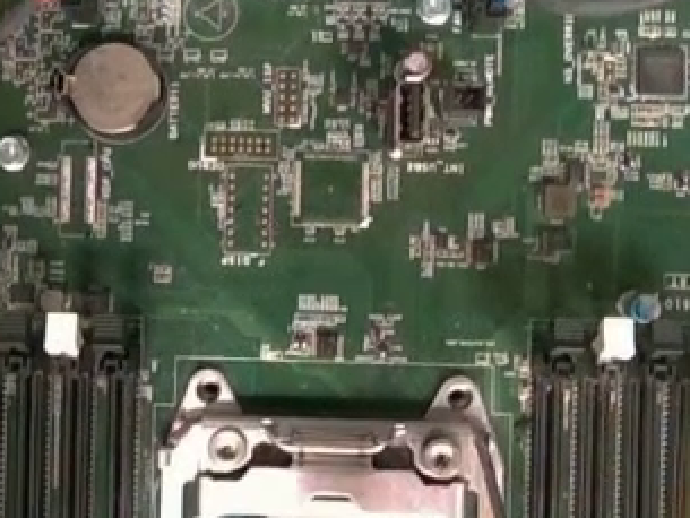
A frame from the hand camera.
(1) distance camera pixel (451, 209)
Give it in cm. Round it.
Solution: 20
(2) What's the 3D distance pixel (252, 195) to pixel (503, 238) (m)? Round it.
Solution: 0.06
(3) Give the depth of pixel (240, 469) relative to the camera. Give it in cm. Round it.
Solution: 19
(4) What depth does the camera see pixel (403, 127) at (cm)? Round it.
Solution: 19
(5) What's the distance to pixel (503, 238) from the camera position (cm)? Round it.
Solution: 20
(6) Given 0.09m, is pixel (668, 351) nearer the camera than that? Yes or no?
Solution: No
